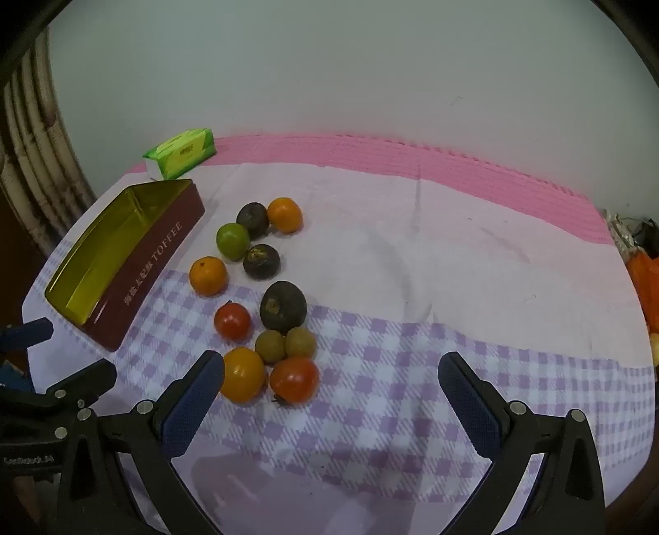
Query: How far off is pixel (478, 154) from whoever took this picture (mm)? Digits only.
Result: 404
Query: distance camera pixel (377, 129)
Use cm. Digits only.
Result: 43.4
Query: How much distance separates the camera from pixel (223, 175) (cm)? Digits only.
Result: 38.4
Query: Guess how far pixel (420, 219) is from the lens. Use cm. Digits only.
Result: 28.8
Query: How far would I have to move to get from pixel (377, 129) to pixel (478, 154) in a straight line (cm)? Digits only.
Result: 21.3
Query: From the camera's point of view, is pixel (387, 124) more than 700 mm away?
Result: No
